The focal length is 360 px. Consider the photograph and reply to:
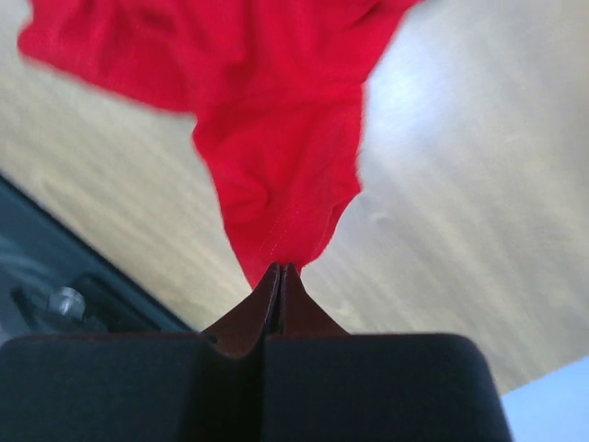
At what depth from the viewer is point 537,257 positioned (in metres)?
0.292

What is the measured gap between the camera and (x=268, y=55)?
21.6 centimetres

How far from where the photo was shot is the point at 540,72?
0.753ft

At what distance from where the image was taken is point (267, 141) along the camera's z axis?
0.735ft

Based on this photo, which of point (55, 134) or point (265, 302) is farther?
point (55, 134)

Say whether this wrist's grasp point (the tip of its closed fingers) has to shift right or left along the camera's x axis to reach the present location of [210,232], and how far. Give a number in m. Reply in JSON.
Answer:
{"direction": "left", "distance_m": 0.062}

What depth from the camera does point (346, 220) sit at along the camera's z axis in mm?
279

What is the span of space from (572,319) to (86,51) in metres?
0.431

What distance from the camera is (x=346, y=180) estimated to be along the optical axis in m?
0.254

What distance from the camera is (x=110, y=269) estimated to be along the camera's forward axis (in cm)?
30.1

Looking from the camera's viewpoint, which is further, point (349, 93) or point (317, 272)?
point (317, 272)

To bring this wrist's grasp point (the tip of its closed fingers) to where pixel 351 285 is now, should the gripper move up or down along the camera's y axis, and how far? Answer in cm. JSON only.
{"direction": "down", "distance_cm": 3.4}

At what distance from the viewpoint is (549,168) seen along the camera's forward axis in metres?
0.258

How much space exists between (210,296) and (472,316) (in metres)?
0.233

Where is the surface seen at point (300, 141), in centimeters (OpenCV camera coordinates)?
(0.2, -5.0, 22.4)

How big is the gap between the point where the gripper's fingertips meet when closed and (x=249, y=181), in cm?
8.6

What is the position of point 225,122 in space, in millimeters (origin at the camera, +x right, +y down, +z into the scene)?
(-45, -63, 228)

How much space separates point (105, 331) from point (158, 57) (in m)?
0.241

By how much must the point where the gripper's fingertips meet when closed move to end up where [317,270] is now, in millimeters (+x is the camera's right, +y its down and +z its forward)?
(23, 19, 151)

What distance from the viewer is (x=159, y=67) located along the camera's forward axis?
22.0 centimetres

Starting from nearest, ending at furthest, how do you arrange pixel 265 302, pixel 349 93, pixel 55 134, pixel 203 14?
pixel 265 302 < pixel 203 14 < pixel 349 93 < pixel 55 134

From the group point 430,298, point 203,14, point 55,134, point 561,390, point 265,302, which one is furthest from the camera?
point 561,390

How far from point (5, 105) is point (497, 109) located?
0.333m

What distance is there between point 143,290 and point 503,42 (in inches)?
12.80

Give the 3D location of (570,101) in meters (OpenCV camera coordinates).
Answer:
(0.182, -0.081, 0.237)

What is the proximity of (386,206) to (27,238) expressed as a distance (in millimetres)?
286

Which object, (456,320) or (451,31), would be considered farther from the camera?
(456,320)
